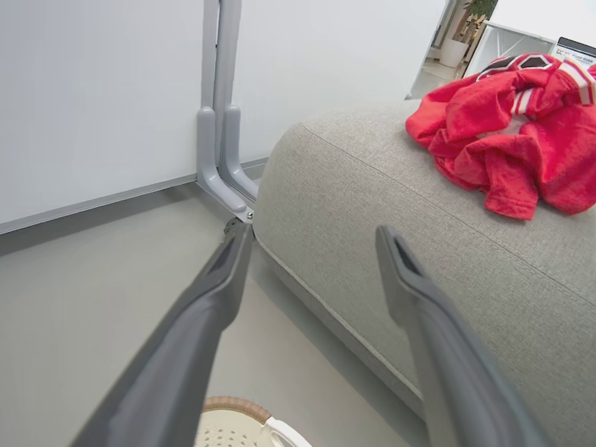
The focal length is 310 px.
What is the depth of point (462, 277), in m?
0.311
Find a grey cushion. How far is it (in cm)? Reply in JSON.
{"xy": [564, 283], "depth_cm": 27.6}
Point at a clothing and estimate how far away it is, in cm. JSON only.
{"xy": [519, 136], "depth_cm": 28.5}
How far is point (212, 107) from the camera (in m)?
0.662
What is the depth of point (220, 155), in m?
0.737
